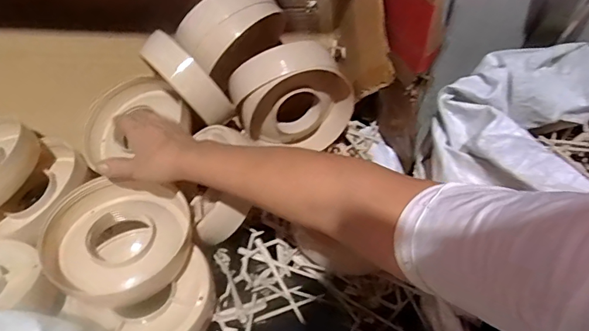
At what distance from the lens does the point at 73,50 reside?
2.356 ft

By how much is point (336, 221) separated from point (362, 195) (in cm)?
3.5

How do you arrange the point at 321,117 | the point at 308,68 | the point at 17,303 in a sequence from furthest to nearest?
the point at 321,117 → the point at 308,68 → the point at 17,303

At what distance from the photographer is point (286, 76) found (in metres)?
0.599

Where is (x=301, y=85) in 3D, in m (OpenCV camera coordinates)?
(0.010, -0.108, 0.615)

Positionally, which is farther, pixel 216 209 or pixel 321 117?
pixel 321 117

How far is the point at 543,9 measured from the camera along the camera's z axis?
0.593m

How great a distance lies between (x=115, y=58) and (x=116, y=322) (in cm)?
43.6

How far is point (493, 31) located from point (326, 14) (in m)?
0.271

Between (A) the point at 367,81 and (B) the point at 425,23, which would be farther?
(A) the point at 367,81

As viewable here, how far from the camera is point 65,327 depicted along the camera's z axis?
409 millimetres

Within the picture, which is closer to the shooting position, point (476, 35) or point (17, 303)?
point (17, 303)

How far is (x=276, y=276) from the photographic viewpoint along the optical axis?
22.12 inches

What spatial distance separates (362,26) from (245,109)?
0.213m

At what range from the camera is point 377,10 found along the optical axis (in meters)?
0.621

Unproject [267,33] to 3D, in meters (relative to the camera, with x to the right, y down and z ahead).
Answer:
(-0.041, -0.198, 0.681)

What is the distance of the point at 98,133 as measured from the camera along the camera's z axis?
26.62 inches

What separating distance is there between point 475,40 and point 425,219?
1.410 feet

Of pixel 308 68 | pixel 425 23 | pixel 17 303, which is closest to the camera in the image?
pixel 17 303

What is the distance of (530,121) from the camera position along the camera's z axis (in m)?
0.539

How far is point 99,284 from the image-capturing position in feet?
1.667

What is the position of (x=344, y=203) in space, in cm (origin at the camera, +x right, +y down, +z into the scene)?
(3.9, 3.0, 35.6)

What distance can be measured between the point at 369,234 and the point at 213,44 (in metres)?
0.394
